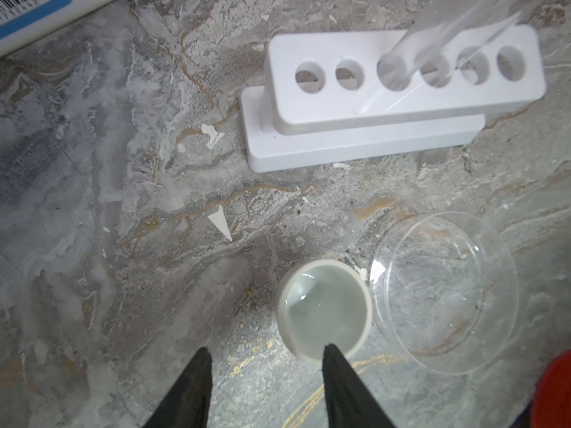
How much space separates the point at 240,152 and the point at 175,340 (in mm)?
107

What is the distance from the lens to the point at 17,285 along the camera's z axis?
0.378ft

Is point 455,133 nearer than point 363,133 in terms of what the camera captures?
No

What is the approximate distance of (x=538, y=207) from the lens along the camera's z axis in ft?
0.639

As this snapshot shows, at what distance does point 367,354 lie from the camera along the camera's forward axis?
0.514 ft

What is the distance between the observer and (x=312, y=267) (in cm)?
11.3

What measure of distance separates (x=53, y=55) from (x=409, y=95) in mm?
186

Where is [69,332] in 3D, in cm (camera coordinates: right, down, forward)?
(-11.4, 5.9, 11.9)

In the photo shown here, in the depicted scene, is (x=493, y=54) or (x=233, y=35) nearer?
(x=493, y=54)

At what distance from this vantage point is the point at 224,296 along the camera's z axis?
0.139 meters

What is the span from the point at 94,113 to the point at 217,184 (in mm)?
77

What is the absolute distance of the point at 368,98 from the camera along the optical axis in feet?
0.370

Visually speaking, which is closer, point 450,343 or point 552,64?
point 450,343

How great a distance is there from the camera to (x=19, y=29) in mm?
113

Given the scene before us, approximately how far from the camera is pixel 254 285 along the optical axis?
14.3 cm

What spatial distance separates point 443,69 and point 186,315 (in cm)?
17.4

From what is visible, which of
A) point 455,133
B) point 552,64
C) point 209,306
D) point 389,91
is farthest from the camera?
point 552,64

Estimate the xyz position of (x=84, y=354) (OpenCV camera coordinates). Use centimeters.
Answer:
(-10.7, 7.0, 12.0)

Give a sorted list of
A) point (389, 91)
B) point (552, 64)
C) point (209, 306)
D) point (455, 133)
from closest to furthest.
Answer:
point (389, 91), point (209, 306), point (455, 133), point (552, 64)

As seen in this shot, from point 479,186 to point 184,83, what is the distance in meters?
0.207

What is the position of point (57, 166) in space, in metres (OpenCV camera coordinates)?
(-0.123, -0.024, 0.123)

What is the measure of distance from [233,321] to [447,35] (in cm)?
16.0

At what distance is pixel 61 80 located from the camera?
127mm
